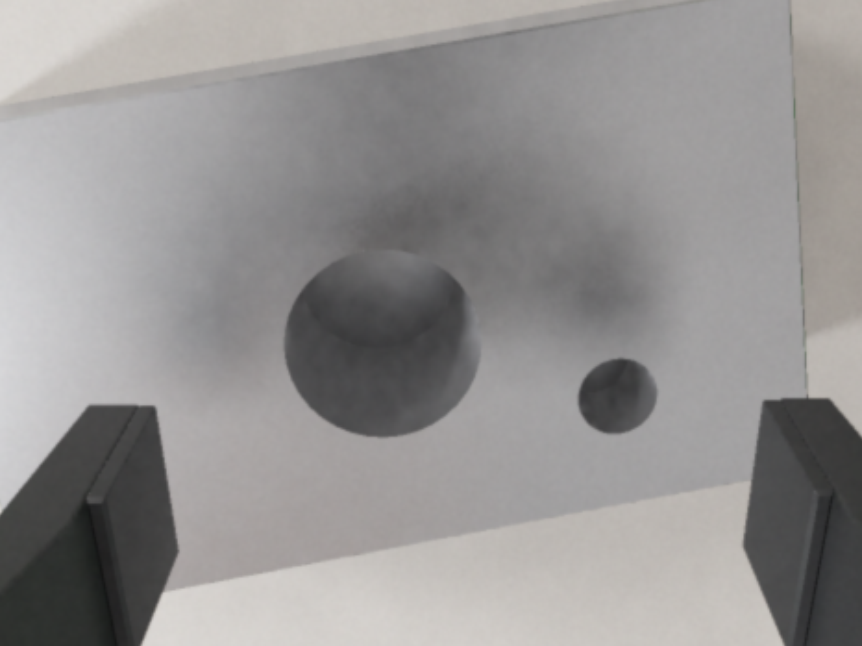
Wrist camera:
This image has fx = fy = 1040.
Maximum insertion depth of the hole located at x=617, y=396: 0.021m
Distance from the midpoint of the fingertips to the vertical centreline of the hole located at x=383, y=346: 0.011m
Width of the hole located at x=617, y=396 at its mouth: 0.014m
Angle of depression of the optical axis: 73°
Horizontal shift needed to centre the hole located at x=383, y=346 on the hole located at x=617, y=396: 0.042m
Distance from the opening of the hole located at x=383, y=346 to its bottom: 0.051m
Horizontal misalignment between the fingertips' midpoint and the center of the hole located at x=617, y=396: 0.032m
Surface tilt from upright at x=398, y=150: 90°
